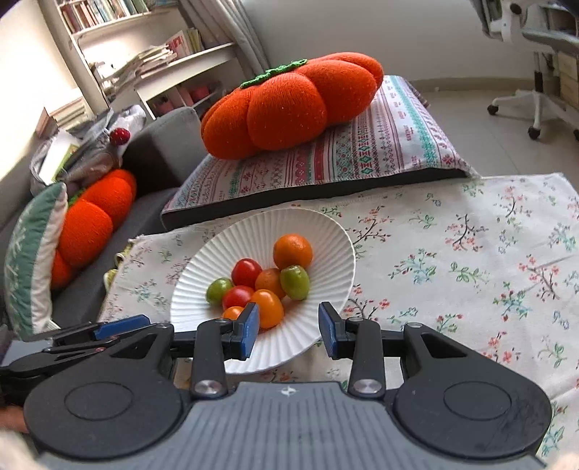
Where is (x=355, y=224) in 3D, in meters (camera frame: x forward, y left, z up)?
(0.340, -0.088, 0.027)

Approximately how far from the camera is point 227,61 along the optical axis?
1.507 metres

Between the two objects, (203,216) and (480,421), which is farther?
(203,216)

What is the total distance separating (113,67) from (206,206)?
1.310 metres

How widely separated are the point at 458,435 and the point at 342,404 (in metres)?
0.027

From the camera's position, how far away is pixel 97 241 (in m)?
0.466

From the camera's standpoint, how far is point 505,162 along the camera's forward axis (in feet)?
2.450

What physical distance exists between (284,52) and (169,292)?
1.891m

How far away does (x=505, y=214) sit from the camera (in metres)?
0.248

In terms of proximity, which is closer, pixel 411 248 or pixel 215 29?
pixel 411 248

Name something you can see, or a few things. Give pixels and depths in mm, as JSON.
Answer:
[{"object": "floral cloth", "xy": [470, 260], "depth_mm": 236}, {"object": "white ribbed plate", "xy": [326, 231], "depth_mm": 294}, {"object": "orange pumpkin pillow", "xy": [290, 105], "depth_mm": 339}]

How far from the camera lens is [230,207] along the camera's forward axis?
44.5 centimetres

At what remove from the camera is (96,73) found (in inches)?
35.52

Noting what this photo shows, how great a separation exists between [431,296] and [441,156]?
195 millimetres

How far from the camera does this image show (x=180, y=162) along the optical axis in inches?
24.97

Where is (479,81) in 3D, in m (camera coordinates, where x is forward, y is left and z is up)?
(1.249, -1.339, 1.147)

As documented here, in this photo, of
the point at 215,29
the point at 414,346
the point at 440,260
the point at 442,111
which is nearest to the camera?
the point at 414,346

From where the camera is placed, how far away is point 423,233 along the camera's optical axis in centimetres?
28.9
